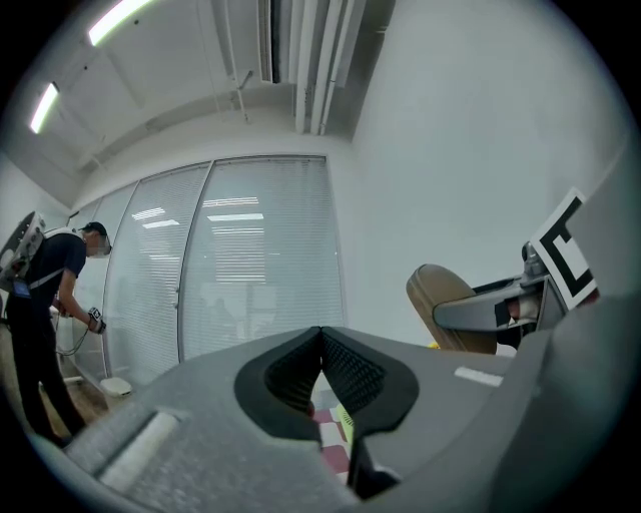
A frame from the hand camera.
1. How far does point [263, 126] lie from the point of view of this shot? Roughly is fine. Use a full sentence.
In camera coordinates, point [263, 126] has a depth of 1.30 m.
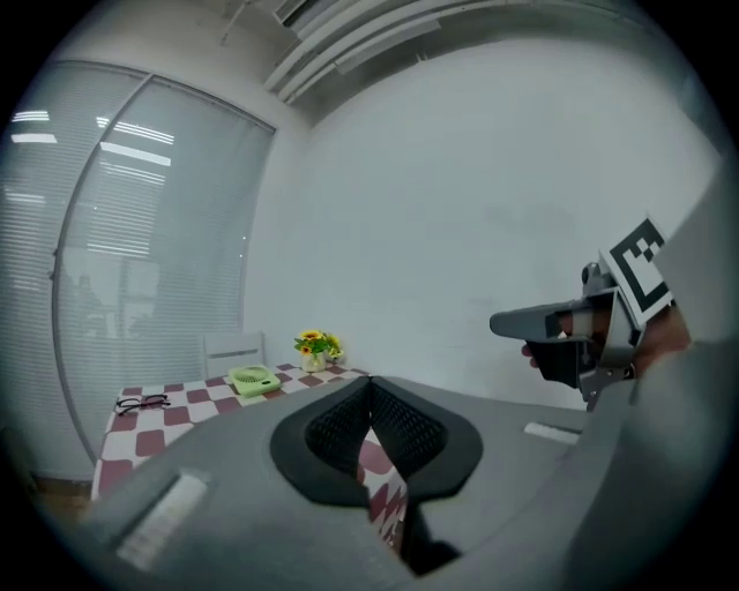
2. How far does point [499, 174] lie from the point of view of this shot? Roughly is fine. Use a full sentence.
In camera coordinates, point [499, 174] has a depth of 0.45 m.
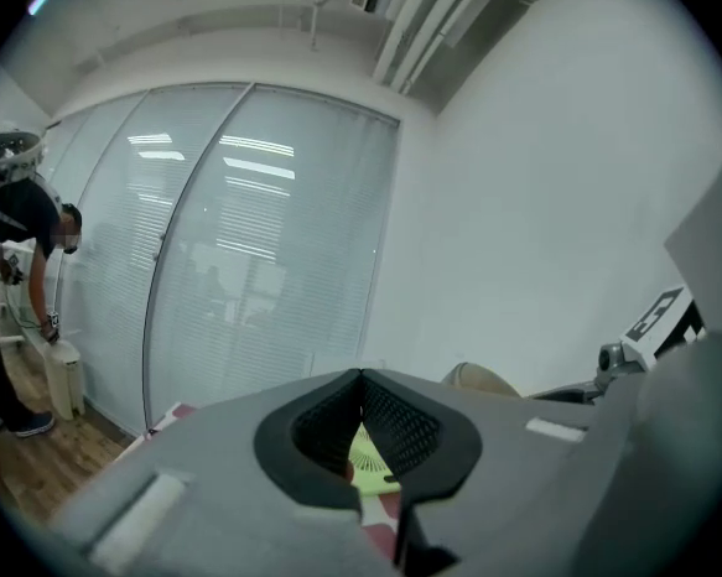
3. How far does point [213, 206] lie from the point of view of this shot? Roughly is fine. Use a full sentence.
In camera coordinates, point [213, 206] has a depth of 0.72 m.
